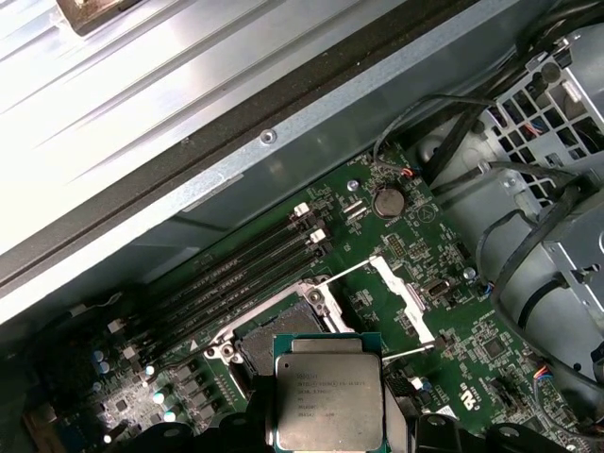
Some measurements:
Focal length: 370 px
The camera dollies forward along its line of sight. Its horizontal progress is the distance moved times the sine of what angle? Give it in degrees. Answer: 5 degrees
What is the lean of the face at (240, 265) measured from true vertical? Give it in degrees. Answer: 89 degrees
